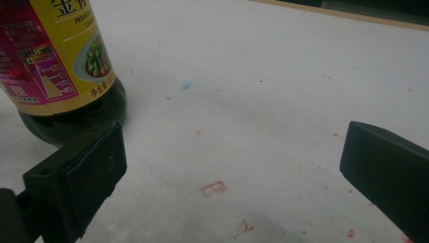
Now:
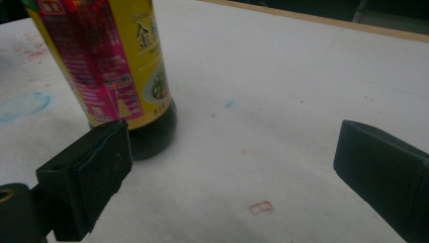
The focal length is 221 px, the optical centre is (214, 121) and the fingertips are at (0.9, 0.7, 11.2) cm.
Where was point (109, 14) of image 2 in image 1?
out of view
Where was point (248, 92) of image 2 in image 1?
[207, 74]
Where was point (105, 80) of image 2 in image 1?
[19, 52]
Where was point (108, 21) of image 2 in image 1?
out of view
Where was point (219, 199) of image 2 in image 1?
[169, 183]
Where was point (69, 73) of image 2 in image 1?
out of view
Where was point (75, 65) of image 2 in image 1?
out of view
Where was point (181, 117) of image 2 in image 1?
[133, 101]
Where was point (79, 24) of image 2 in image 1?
out of view
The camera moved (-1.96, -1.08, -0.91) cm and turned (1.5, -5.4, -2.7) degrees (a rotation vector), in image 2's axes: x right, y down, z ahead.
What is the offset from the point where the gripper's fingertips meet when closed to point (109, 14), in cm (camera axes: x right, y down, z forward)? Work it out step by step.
In image 1: out of view, so can't triangulate
Depth ~ 10.0 cm
Right of the camera = (x - centre x) * depth / focal length = (109 - 214) * 10.0 / 221 = -4.8 cm
Down from the camera = (y - centre y) * depth / focal length = (14 - 121) * 10.0 / 221 = -4.8 cm
Offset = (right, down, depth) - fingertips = (-4.8, -4.8, 10.0) - (0.9, 0.7, 11.2) = (-5.7, -5.5, -1.2) cm
Between the fingers? no
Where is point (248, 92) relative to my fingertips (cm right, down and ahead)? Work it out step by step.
In image 1: (207, 74)
Lens distortion: small
Corrected for the turn = (207, 74) rotated by (-1.5, 5.4, 2.7) degrees = (230, 80)
Disparity in x = 230 - 248 = -18 px
Pixels from centre = 230 - 214 = 16 px
Depth = (focal length * move right - pixels from centre * move ahead) / disparity = (221 * (-1.96) - 16 * (-0.91)) / (-18) = (-433.16 - (-14.56)) / (-18) = -418.6 / (-18) = 23.3 cm
Right of the camera = (x - centre x) * depth / focal length = (248 - 214) * 23.3 / 221 = 3.6 cm
Down from the camera = (y - centre y) * depth / focal length = (92 - 121) * 23.3 / 221 = -3.1 cm
Offset = (right, down, depth) - fingertips = (3.6, -3.1, 23.3) - (0.9, 0.7, 11.2) = (2.7, -3.8, 12.1) cm
Between the fingers? no
